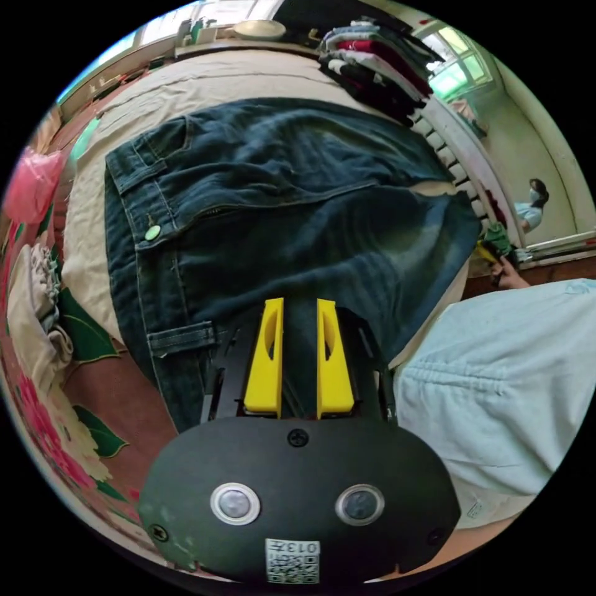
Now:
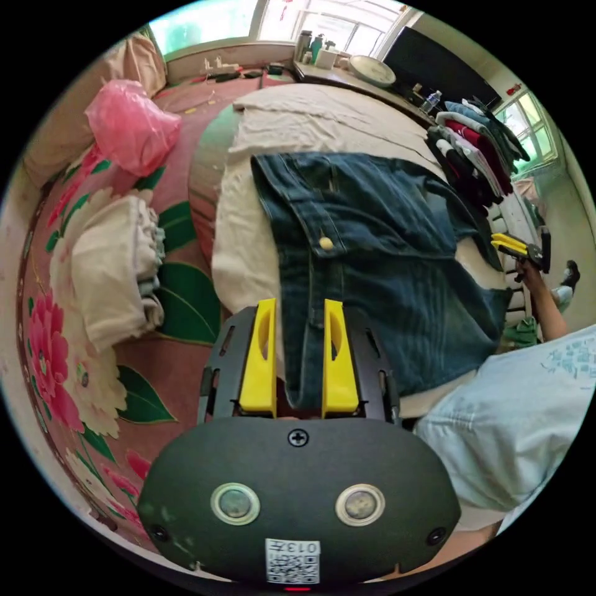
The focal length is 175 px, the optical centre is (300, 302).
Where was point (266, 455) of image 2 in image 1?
on the gripper
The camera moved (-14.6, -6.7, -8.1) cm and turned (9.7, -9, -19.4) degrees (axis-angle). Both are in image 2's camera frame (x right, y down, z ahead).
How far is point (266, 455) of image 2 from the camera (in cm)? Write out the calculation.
In image 1: it moves with the camera, so can't triangulate
Depth by eye ≈ 4.2 cm
